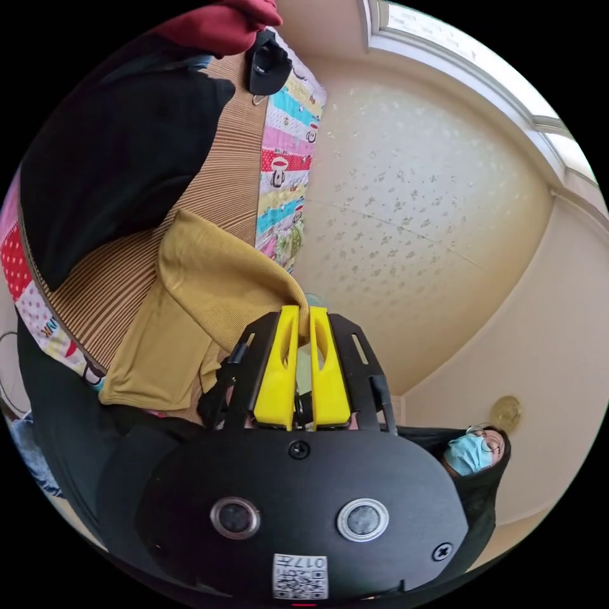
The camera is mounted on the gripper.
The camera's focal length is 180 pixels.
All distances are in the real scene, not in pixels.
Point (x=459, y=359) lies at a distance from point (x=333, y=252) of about 10.2 feet.
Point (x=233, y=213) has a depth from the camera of 2.5 feet.
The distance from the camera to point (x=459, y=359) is 8.5 feet.
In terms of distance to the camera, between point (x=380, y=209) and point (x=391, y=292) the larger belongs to point (x=391, y=292).
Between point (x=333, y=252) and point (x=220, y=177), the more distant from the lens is point (x=333, y=252).
